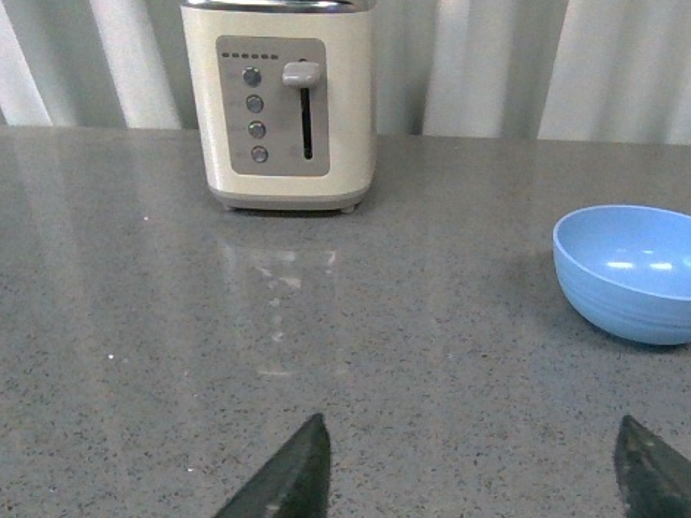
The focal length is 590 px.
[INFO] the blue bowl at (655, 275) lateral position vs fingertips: 6.6 inches to the right
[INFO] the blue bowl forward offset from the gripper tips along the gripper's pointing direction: 11.9 inches
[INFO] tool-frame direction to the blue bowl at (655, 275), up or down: down
